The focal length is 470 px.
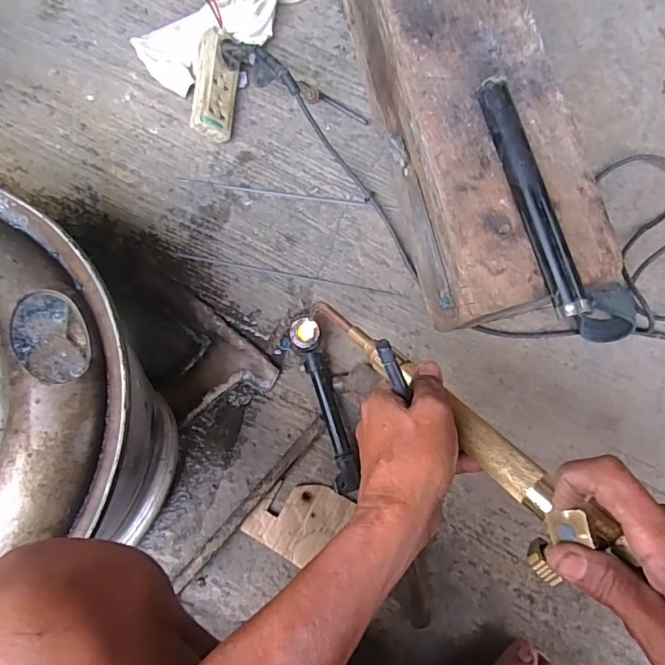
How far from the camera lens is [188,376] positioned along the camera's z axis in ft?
1.848

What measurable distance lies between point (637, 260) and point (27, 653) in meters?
0.700

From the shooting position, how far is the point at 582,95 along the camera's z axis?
0.645 meters

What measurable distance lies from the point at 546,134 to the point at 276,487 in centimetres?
47.7

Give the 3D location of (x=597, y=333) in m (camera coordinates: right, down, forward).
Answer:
(0.324, 0.001, 0.575)

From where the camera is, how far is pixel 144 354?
56.8 centimetres

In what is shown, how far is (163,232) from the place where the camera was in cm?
59.5

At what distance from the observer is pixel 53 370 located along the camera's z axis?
1.867 ft

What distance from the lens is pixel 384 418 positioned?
32.0cm

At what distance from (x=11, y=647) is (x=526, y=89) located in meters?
0.575

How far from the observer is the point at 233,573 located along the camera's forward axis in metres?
0.538

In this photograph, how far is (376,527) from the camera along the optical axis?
0.266 metres

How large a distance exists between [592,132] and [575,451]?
0.426 metres

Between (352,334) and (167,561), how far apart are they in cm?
34.8

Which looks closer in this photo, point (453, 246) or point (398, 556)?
point (398, 556)

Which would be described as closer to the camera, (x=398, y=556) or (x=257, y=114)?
(x=398, y=556)

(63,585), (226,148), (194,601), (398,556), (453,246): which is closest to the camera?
(63,585)

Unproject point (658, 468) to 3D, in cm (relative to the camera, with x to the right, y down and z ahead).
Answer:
(39.3, 16.5, 57.1)

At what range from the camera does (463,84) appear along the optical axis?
46.5 cm

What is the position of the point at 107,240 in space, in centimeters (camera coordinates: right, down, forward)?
(-28.5, -11.6, 58.7)

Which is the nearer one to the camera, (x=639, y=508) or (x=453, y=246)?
(x=639, y=508)

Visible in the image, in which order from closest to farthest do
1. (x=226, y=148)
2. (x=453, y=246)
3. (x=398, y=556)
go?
1. (x=398, y=556)
2. (x=453, y=246)
3. (x=226, y=148)

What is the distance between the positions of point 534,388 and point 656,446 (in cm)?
16.2
